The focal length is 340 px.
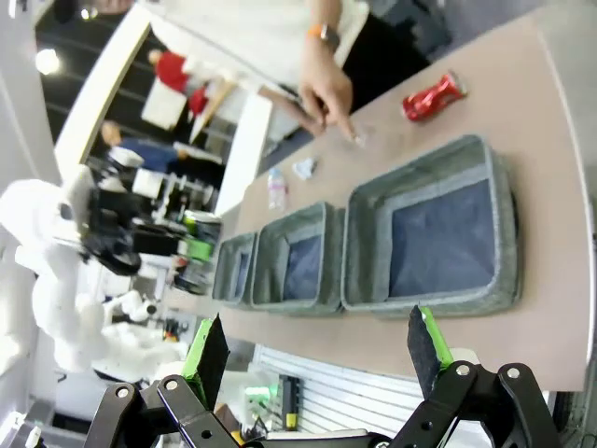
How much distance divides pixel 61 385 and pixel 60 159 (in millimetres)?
3939

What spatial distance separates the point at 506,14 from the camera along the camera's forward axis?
1.343 metres

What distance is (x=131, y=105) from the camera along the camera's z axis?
5.953m

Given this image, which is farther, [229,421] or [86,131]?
[86,131]

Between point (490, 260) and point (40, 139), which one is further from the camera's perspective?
point (40, 139)

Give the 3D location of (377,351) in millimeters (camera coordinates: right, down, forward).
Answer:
(139, 205, 562)

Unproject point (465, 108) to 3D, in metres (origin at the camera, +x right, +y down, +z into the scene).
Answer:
(0.296, -0.220, 0.526)

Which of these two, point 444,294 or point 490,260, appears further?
point 444,294

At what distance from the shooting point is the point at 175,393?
0.092 metres

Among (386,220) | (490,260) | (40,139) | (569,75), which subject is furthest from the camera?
(40,139)

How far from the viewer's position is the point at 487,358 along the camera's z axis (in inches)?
15.16

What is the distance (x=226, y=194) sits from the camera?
84.65 inches

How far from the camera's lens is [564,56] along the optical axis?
41.38 inches

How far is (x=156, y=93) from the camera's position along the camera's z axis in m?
5.955

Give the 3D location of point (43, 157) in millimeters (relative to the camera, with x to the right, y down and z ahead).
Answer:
(-3154, -947, 3348)

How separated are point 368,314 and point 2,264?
12.981 feet

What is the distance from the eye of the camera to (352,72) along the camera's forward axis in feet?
2.758

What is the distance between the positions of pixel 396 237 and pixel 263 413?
2.514ft

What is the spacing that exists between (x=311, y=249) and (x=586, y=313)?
62.5 cm

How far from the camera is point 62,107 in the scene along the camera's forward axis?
5104mm

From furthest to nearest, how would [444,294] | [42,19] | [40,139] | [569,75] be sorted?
1. [42,19]
2. [40,139]
3. [569,75]
4. [444,294]

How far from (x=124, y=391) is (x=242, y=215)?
126.0cm

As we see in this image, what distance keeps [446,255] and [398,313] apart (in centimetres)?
11.5
